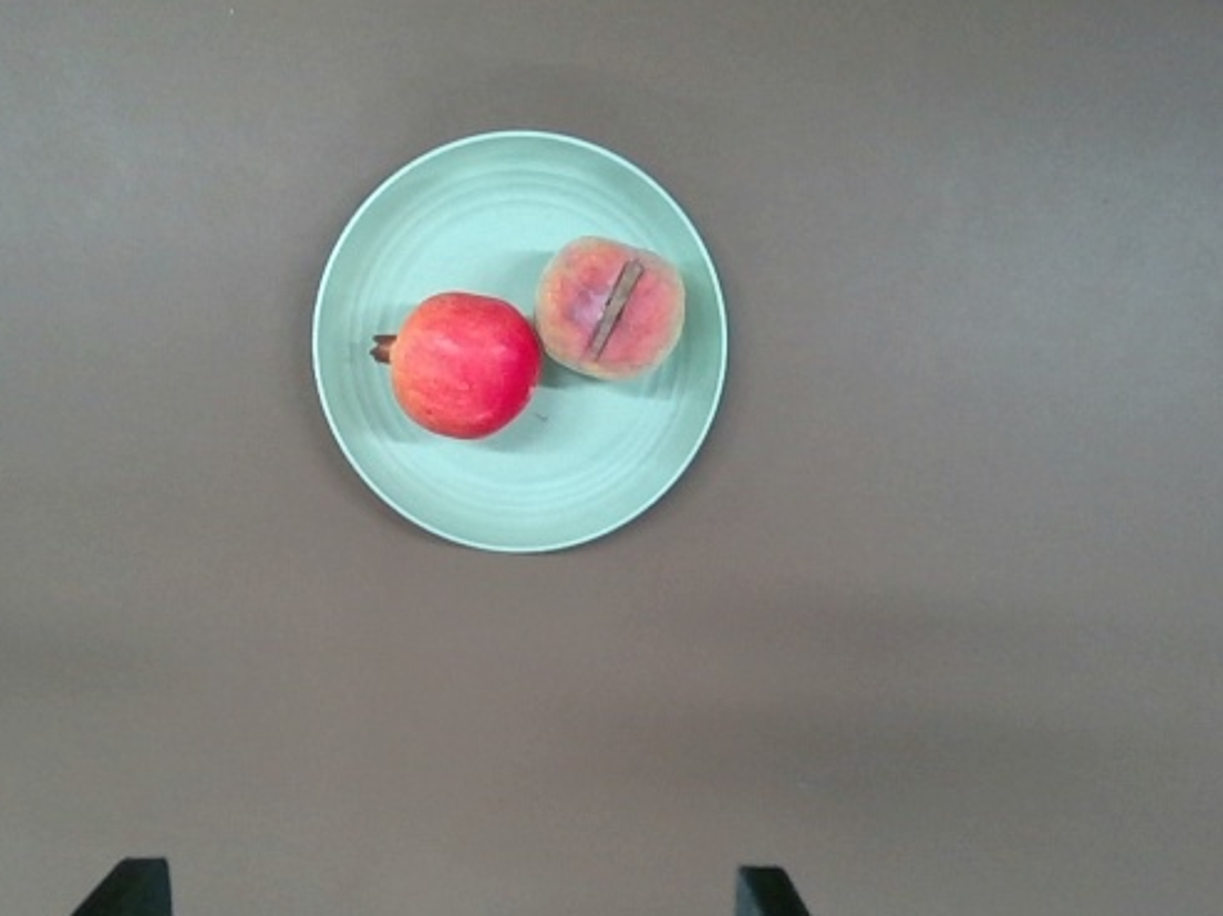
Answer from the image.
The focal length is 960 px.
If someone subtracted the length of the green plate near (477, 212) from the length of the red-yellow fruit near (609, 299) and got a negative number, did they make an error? No
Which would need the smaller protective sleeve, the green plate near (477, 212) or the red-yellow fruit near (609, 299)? The red-yellow fruit
